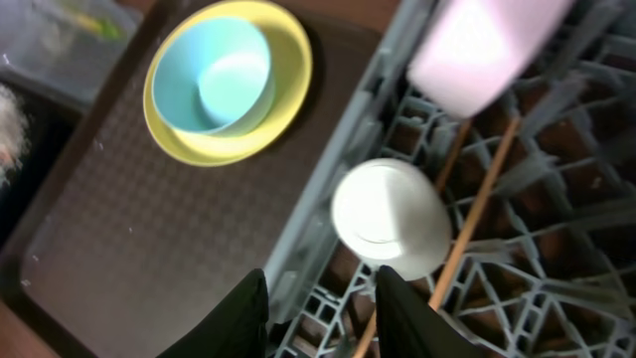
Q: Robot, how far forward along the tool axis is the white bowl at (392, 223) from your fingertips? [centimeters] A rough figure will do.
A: 7 centimeters
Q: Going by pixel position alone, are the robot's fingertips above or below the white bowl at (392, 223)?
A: below
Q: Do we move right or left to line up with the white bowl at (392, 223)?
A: right
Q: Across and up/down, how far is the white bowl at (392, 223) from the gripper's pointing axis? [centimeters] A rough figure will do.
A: right 4 centimeters / down 2 centimeters
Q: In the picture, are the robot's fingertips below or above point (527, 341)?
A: above
